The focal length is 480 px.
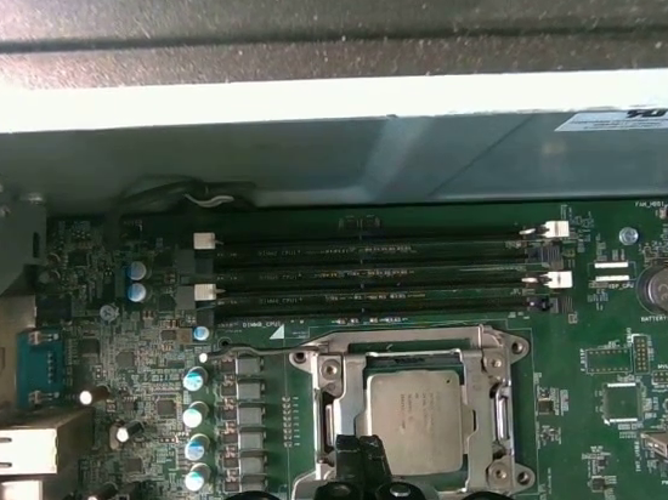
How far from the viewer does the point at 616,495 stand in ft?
0.68

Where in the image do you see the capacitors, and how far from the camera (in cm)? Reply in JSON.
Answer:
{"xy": [194, 414], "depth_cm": 19.5}

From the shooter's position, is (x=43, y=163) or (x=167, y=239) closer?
(x=43, y=163)

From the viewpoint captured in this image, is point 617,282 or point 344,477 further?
point 617,282

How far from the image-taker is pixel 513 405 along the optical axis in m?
0.21

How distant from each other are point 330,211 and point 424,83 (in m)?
0.15

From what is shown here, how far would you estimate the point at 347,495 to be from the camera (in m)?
0.10

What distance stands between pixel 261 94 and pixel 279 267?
0.15 m

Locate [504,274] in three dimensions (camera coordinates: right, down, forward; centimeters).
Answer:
(7.3, 1.1, 20.6)

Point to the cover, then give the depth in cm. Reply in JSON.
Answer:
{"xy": [422, 356], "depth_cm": 20.4}

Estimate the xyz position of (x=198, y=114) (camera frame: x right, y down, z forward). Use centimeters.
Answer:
(-1.7, -1.7, 6.1)

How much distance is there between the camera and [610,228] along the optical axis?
21.2 cm

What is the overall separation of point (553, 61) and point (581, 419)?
19.2 cm

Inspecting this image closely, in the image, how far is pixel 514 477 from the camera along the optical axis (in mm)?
200

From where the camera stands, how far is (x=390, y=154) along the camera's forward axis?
13.8 centimetres

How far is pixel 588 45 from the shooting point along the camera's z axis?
0.06 m

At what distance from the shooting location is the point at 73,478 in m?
0.20

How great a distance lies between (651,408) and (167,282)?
21.8 centimetres

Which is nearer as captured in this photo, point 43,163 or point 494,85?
point 494,85
